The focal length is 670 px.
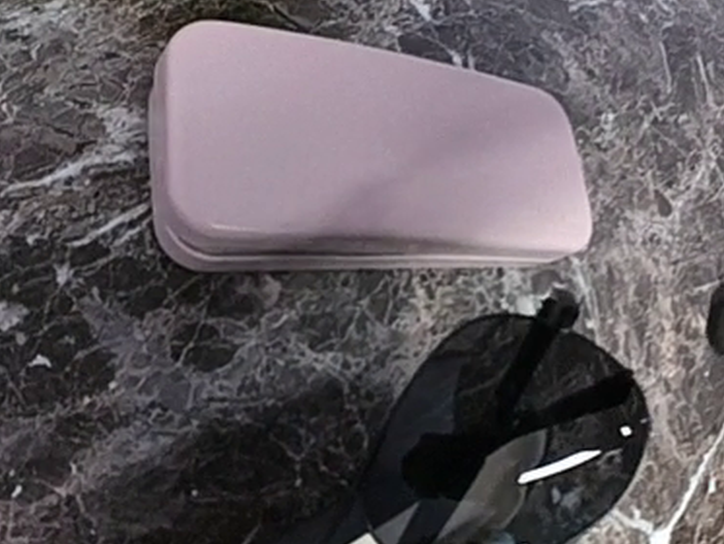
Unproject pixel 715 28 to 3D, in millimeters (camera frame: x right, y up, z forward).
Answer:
(278, 200, 458)

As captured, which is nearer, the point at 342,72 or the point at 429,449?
the point at 429,449

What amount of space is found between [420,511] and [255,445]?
0.07 meters

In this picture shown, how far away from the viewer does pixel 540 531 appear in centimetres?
12.8

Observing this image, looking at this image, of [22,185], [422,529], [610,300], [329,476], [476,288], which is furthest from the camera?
[610,300]

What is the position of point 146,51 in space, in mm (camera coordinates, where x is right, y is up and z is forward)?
(-71, 73, 205)

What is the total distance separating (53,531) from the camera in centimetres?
15.5

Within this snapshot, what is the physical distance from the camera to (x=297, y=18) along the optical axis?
0.24m

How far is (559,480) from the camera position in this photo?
0.13 metres

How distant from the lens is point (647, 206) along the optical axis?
0.33 meters

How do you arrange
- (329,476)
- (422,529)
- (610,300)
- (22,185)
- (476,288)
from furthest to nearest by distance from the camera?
(610,300) > (476,288) > (329,476) > (22,185) > (422,529)

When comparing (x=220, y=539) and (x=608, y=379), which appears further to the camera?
(x=220, y=539)

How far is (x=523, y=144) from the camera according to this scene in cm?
23.9

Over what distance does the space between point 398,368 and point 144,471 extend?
3.63 inches

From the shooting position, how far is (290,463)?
0.640ft

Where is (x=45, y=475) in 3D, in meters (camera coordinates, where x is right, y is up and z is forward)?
(-0.085, -0.052, 0.158)

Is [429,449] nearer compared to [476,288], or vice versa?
[429,449]

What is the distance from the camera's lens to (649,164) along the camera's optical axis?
13.43 inches

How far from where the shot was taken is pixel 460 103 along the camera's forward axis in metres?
0.23

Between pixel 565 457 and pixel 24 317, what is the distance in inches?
5.60

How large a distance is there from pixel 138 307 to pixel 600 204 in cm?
22.0

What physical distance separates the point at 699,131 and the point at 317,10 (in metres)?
0.27

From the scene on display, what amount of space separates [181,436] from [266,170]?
7.8cm
